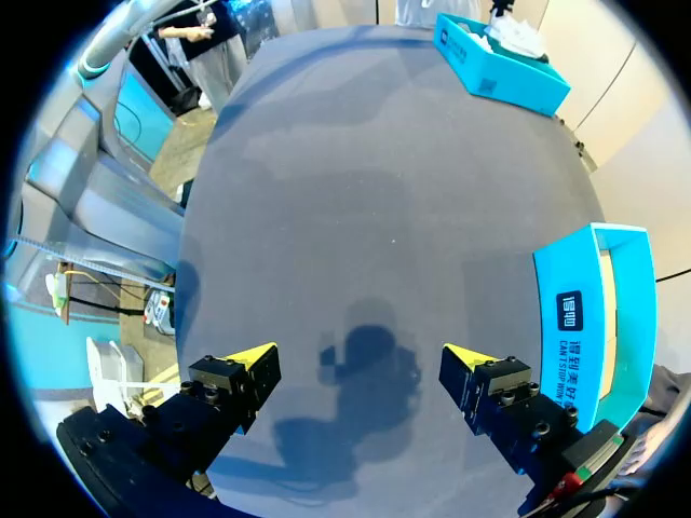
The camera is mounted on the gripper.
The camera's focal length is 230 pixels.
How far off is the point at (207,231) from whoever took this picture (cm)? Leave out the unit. 34.2
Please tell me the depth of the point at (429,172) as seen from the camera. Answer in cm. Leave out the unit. 34.3
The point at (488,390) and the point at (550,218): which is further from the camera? point at (550,218)
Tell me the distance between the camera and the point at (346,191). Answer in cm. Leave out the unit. 34.1
